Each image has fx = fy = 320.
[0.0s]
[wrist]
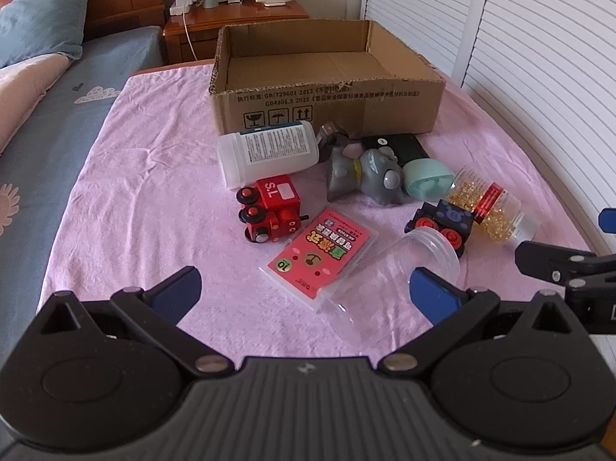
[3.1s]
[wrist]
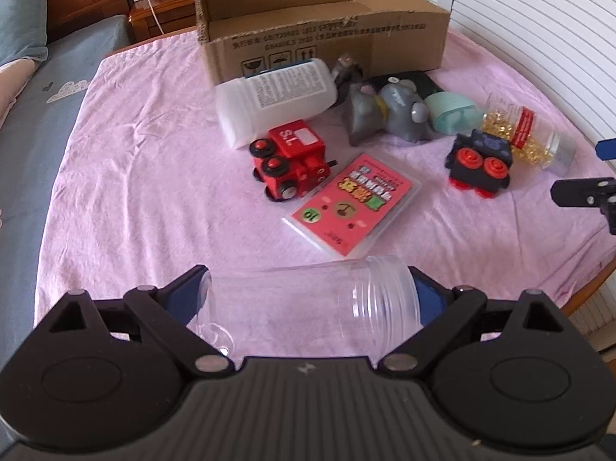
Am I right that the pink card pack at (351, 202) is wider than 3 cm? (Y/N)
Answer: Y
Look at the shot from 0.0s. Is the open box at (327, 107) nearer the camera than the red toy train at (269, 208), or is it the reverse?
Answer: the red toy train
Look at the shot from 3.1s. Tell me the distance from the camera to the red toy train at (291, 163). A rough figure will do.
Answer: about 21 cm
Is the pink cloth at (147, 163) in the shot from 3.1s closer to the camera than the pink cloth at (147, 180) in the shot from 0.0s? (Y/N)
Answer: Y
